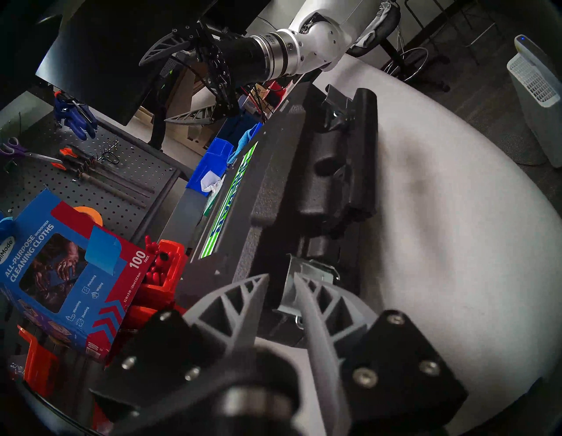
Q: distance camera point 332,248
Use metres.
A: 0.133 metres.
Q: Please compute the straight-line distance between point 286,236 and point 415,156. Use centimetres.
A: 15.8 centimetres.
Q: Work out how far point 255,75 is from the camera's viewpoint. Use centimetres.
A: 31.4 centimetres.
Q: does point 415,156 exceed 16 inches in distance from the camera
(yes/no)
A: No.
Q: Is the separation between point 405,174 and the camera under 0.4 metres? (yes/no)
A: Yes.
